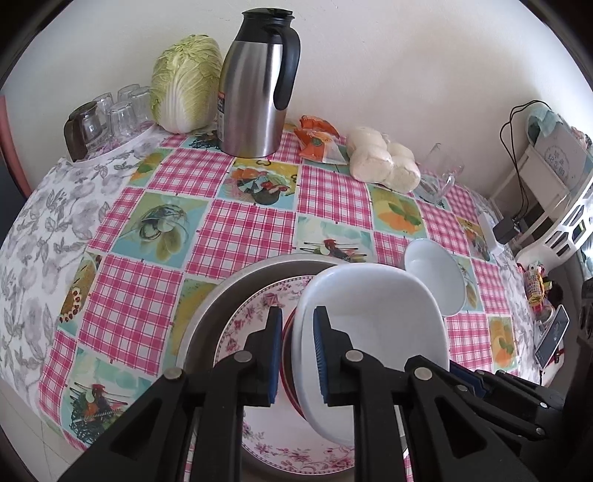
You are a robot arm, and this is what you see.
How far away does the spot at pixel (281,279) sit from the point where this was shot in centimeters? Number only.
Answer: 20.1
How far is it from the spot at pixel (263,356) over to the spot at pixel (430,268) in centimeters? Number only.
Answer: 29.2
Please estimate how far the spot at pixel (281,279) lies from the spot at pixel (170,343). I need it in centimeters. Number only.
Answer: 13.6
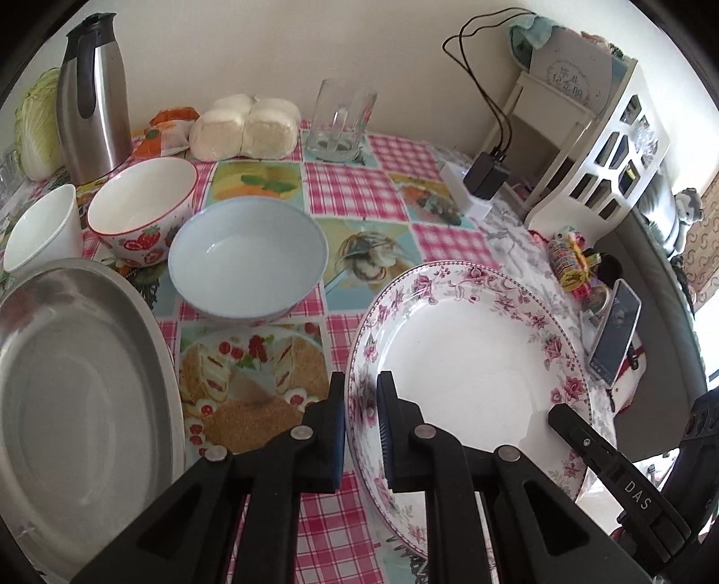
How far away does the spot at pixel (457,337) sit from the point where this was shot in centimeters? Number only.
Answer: 16.8
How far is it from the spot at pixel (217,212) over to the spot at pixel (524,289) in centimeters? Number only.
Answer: 24.1
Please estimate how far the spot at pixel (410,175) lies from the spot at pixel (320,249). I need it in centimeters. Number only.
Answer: 29.0
